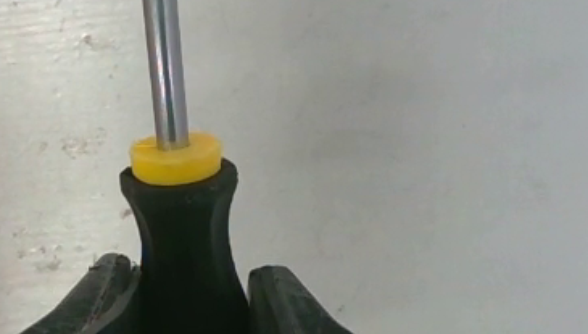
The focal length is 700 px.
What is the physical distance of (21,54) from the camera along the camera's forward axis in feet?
0.903

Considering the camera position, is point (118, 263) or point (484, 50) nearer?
point (118, 263)

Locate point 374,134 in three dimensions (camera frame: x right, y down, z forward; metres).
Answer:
(0.034, -0.014, 0.308)

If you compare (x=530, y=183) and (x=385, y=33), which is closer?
(x=385, y=33)

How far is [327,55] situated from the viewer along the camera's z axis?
0.298 m

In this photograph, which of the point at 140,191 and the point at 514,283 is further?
the point at 514,283

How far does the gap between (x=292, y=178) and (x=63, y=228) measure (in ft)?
0.332

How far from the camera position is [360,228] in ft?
1.036

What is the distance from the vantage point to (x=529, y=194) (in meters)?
0.326

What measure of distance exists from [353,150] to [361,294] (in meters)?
0.066

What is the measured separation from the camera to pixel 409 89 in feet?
1.008

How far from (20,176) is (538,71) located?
227 mm

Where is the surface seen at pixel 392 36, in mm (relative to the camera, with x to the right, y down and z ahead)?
(40, -55, 301)

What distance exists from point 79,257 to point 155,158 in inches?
7.52

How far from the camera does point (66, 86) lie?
28.1cm

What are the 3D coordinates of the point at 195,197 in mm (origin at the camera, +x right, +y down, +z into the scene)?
(-18, 5, 124)

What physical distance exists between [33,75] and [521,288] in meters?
0.238

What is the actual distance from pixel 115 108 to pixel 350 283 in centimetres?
13.0

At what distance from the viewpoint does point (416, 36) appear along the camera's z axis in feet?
0.993

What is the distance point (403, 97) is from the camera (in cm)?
30.7

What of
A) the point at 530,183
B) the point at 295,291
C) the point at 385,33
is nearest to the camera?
the point at 295,291

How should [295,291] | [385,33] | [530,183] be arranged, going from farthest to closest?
1. [530,183]
2. [385,33]
3. [295,291]

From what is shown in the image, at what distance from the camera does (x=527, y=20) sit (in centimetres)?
31.0
